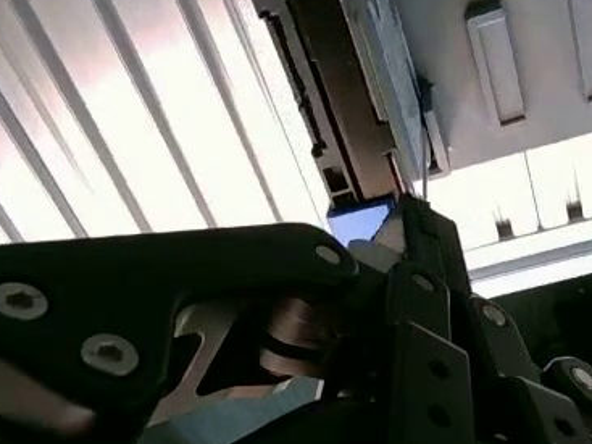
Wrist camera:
**Question:** Give an estimate of the distance between pixel (549, 247) and the disk at (336, 60).
**Answer:** Approximately 23.1 cm

**Question:** Give an estimate of the distance between pixel (168, 21) and pixel (26, 110).
**Answer:** Approximately 9.5 cm

**Question:** Give an estimate of the distance between pixel (346, 391) and pixel (433, 81).
**Answer:** Approximately 23.9 cm

**Question:** Give an estimate of the distance between pixel (92, 407) and pixel (463, 20).
**Answer:** Approximately 27.5 cm

**Question:** Does the gap between the lens and the disk at (336, 60) exceed 37 cm? (Y/N)
**Answer:** N

